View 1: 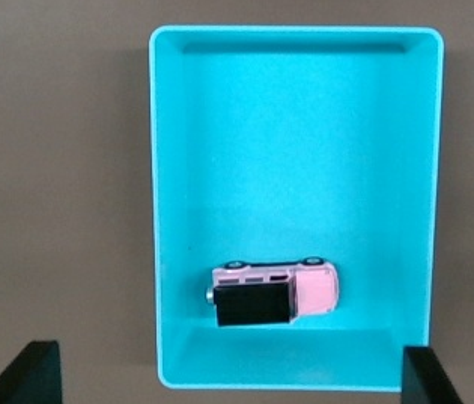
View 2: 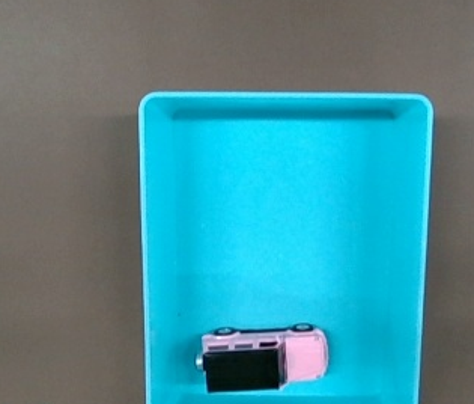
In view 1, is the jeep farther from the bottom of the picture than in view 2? yes
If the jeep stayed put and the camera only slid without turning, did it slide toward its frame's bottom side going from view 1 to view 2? no
